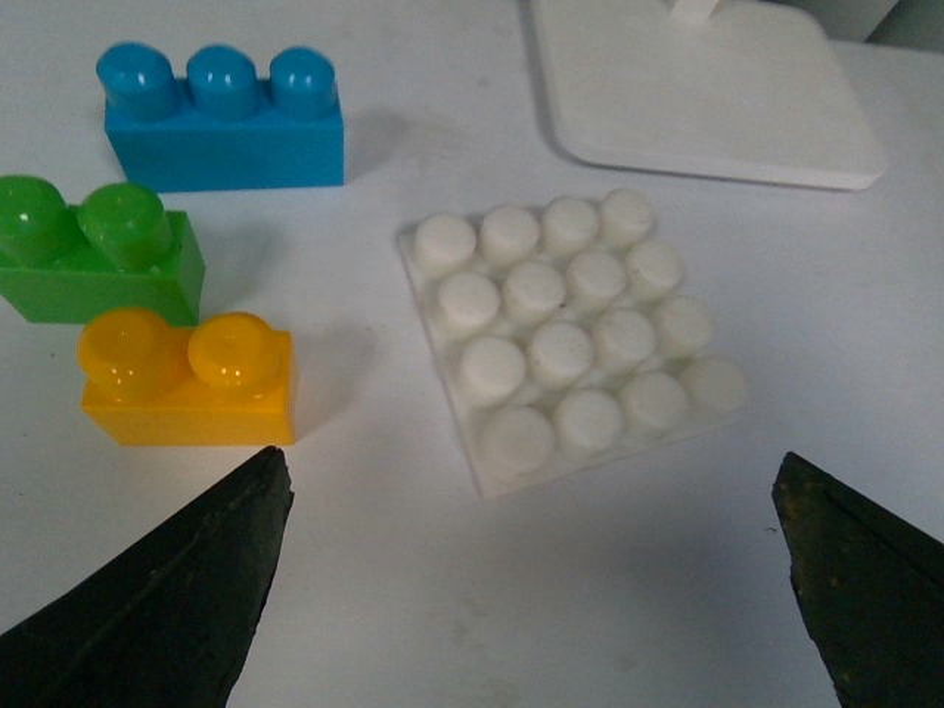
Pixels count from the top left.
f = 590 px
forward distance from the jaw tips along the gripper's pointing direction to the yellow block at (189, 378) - 82 millimeters
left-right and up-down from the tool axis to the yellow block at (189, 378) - Left by 98 millimeters; down by 29 millimeters
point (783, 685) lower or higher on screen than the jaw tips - Lower
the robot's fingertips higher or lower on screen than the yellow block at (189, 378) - Lower
